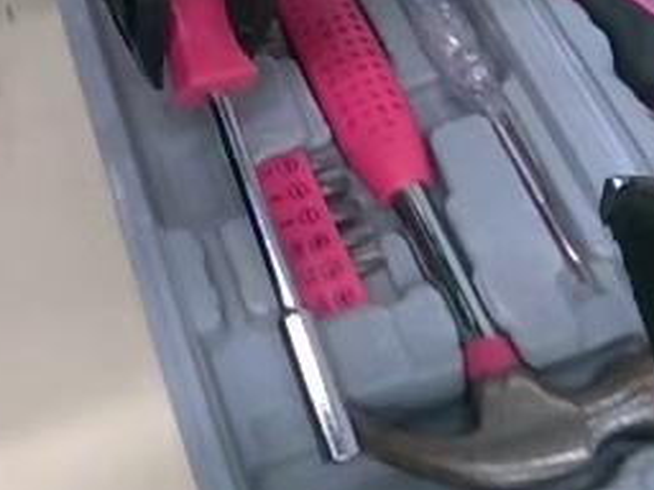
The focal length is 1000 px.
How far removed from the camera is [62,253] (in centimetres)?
28.0

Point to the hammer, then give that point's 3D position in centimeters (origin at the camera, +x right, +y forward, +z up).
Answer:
(550, 399), at (4.7, 23.2, -3.3)

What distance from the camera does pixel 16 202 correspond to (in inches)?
11.21

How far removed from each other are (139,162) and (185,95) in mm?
31

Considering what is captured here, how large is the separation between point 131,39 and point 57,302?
8.2 centimetres

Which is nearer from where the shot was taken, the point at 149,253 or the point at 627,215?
the point at 627,215

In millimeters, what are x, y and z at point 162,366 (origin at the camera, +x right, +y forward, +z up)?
(-41, 250, -30)

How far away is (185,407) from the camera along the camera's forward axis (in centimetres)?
24.4

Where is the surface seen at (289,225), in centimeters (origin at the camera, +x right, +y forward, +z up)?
(-1.0, 25.2, 0.5)

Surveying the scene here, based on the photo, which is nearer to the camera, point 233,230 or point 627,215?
point 627,215

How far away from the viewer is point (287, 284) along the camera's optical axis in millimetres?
247

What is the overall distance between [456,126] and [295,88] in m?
0.044

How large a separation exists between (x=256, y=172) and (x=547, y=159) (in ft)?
0.236

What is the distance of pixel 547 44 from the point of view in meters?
0.265

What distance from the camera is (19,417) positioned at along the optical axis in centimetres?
26.3

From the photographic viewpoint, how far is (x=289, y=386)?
0.809ft

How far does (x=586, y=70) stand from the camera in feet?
0.862
